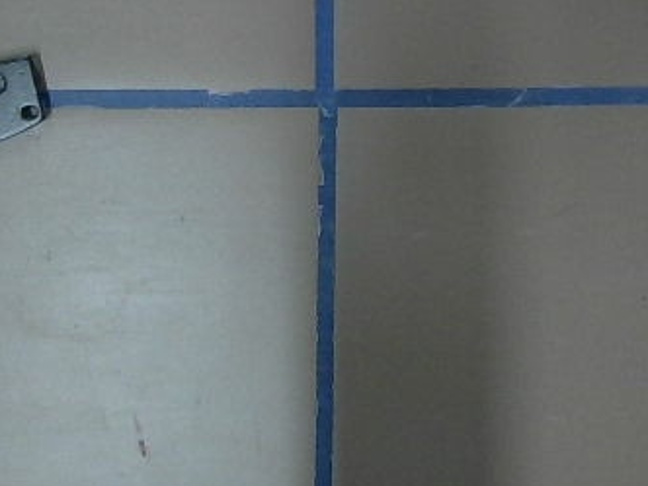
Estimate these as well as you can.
What's the range from the camera to the spot at pixel x=289, y=364? (Unit: metres) Just the number. -> 0.510
How much distance separates the camera from the spot at pixel x=621, y=254? (Unit: metres) Just the number. -> 0.511
Can you tell how far the spot at pixel x=377, y=399 is from the camera? (Unit: metres) Just the number. -> 0.517
Estimate how far from the lens the spot at pixel x=381, y=321 is. (Unit: metres) Just the number. -> 0.509
Depth to the spot at pixel x=330, y=297, please. (Unit: metres) Just the number. -> 0.505
